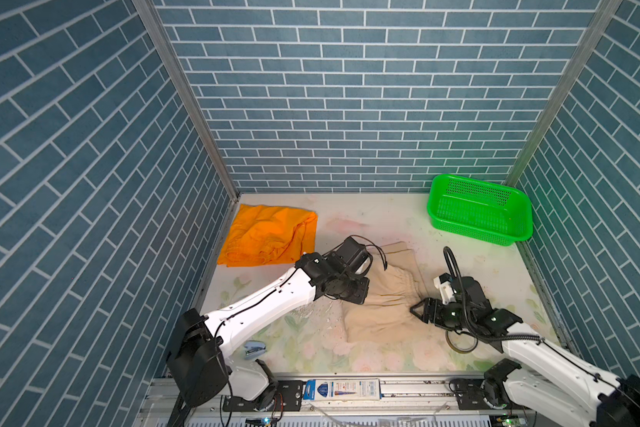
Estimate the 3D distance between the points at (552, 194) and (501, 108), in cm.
34.5
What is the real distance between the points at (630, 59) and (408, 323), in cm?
89.1
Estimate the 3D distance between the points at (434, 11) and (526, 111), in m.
0.481
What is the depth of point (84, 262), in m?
0.586
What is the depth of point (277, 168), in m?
1.187
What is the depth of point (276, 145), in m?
1.105
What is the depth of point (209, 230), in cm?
109.5
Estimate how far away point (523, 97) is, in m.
0.953
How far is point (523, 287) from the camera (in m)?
0.972
